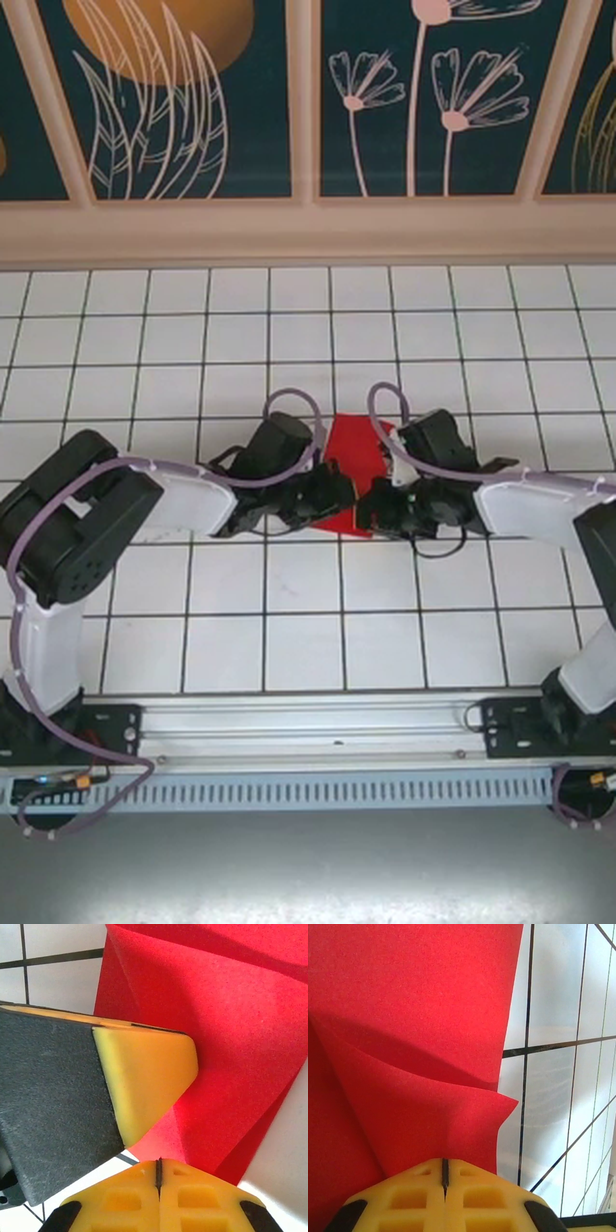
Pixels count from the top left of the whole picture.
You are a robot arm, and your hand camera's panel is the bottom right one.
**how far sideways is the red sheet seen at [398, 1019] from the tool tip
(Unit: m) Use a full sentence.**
Lining my fingers up with the red sheet seen at [398, 1019] takes a sideways move of 0.014 m to the left.

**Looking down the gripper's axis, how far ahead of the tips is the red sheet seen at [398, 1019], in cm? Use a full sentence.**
The gripper's remaining advance to be level with the red sheet seen at [398, 1019] is 0.7 cm.

